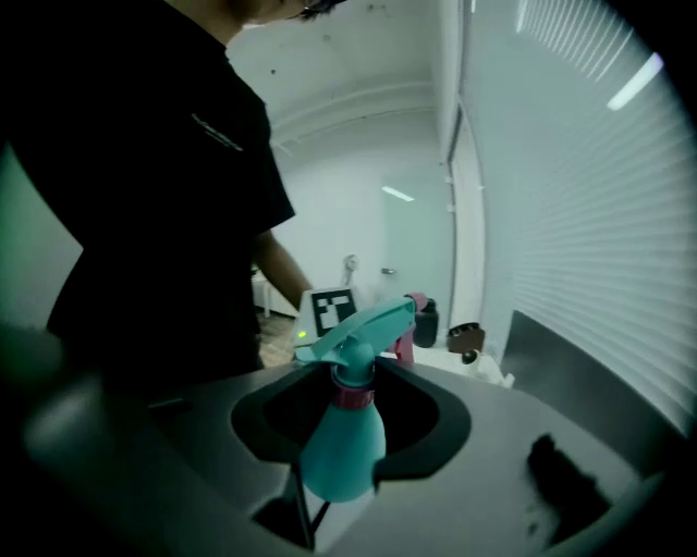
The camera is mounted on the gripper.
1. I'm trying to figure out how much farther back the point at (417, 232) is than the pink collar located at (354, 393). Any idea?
Approximately 1.71 metres.
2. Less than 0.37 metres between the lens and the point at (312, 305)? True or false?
true
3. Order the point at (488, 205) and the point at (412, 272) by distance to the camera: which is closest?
The point at (488, 205), by the look of it.
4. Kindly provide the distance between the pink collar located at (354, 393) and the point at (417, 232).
My estimate is 1.97 metres.
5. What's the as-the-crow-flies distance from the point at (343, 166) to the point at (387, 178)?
I get 0.70 metres.
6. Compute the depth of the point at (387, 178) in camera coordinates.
Close to 1.87 metres.
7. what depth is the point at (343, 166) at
About 2.10 metres from the camera.
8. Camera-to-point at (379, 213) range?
Looks like 1.98 metres.
